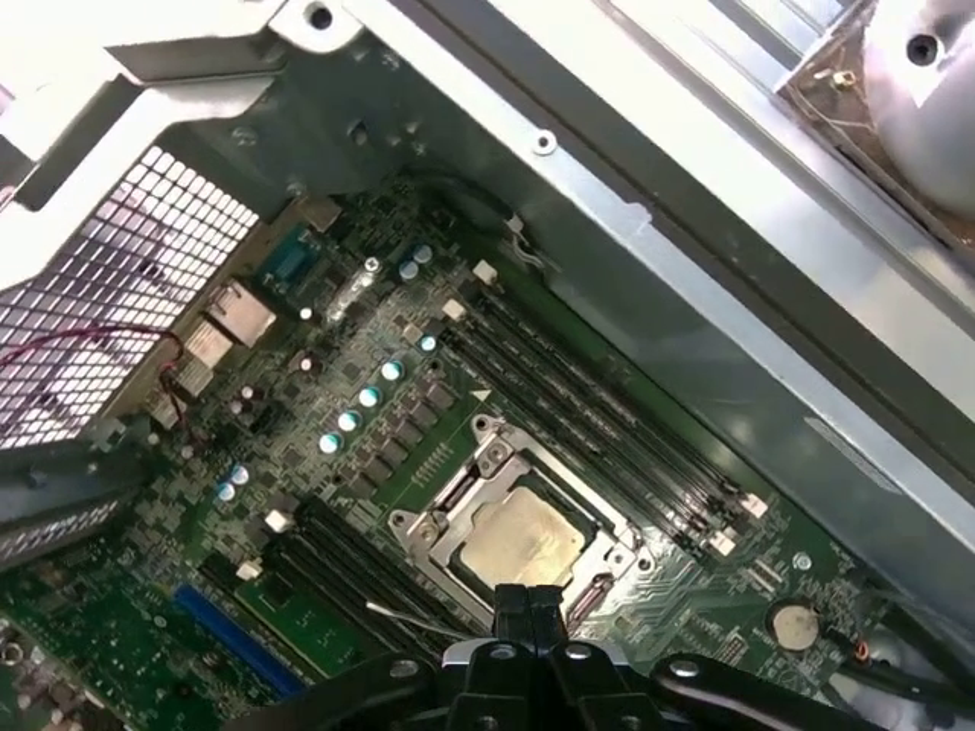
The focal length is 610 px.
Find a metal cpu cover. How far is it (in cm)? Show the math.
Location: (492, 529)
Endpoints: (450, 481), (596, 605)
Span in pixels = √((596 - 450)² + (605 - 481)²) = 192 px
Real span ≈ 8.3 cm
Depth = focal length · real span / span in pixels = 610 · 8.3 / 192 = 26.4 cm
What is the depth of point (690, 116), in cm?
28.7
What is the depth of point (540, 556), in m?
0.257
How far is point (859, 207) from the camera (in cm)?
28.6
